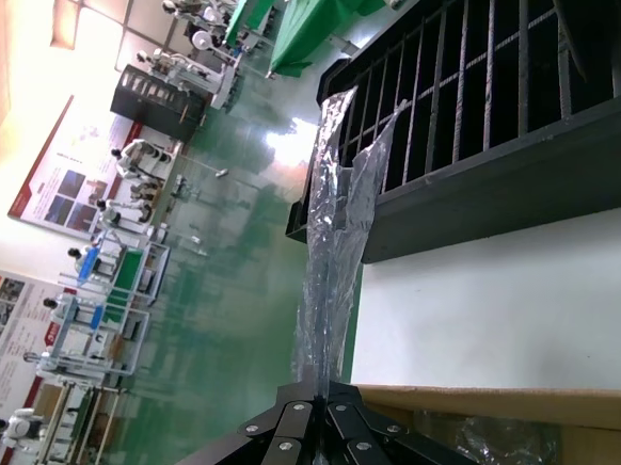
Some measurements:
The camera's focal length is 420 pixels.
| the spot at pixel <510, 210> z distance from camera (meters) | 0.5 |
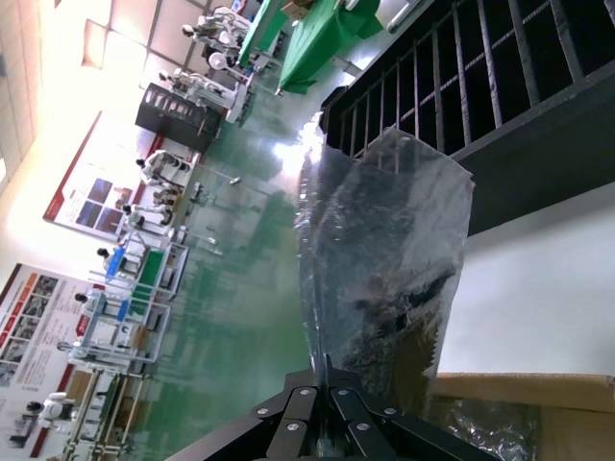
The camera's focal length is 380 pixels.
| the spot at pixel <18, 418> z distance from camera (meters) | 5.5 |
